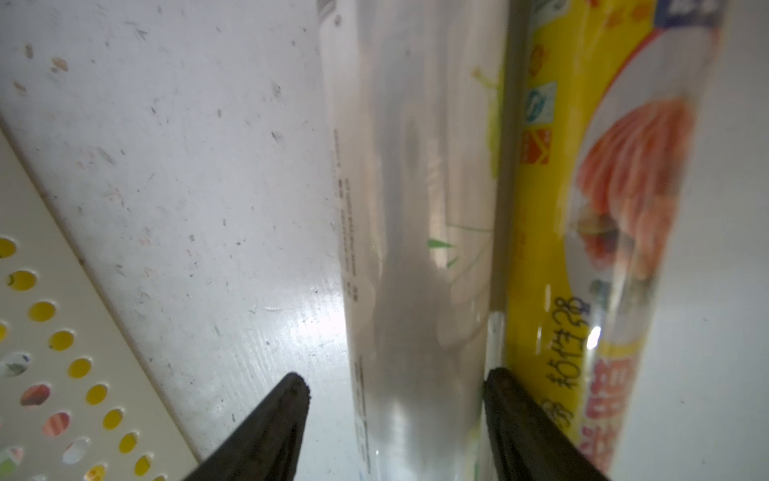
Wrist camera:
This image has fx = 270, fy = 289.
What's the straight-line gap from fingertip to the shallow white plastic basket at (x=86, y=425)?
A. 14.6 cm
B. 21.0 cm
A. 14.6 cm
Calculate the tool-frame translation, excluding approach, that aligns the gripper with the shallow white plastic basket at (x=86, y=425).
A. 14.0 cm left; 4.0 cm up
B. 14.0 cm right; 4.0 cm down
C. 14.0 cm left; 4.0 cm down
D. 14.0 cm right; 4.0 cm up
C. 14.0 cm left; 4.0 cm down
